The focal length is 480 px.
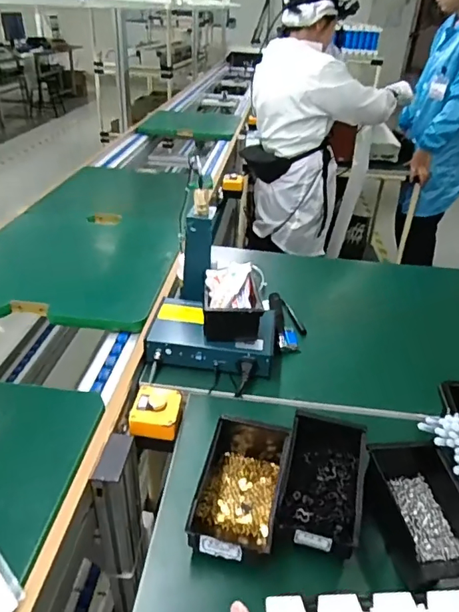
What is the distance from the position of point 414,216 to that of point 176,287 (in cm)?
144.9

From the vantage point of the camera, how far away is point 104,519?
0.678 m

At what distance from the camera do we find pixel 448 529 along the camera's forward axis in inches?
24.41

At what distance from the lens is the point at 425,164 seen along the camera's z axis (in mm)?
1920

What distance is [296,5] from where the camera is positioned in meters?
1.505

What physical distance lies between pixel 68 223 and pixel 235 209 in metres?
0.941

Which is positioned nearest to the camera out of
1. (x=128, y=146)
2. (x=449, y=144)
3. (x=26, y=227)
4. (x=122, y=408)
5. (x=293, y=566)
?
(x=293, y=566)

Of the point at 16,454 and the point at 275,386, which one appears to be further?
the point at 275,386

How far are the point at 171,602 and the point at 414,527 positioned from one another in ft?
1.053

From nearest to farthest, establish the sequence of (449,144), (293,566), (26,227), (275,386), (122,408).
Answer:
(293,566) < (122,408) < (275,386) < (26,227) < (449,144)

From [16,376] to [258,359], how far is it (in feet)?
2.485

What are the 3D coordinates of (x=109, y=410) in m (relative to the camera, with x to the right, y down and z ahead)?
(-0.186, 0.161, 0.741)

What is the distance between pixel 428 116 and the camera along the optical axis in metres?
1.974

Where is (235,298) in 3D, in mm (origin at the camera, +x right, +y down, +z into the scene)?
(10, -14, 877)

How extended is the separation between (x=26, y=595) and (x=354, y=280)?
1.037 meters

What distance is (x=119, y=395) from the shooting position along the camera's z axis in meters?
0.775

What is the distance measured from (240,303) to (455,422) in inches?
16.03

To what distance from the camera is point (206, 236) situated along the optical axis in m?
0.975

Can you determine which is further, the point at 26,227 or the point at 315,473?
the point at 26,227

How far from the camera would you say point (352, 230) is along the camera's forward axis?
229.0 centimetres

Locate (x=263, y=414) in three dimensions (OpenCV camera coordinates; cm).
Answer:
(5.7, 18.5, 81.6)

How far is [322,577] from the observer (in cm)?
56.9
